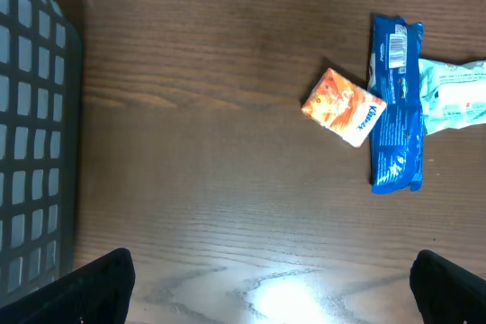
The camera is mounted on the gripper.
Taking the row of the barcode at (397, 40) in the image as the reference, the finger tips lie below it.
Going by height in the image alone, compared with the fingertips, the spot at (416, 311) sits lower.
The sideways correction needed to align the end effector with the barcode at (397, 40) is 5.1 inches to the right.
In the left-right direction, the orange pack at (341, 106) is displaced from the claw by 2.9 inches to the right.
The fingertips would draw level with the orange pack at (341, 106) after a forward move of 8.8 inches.
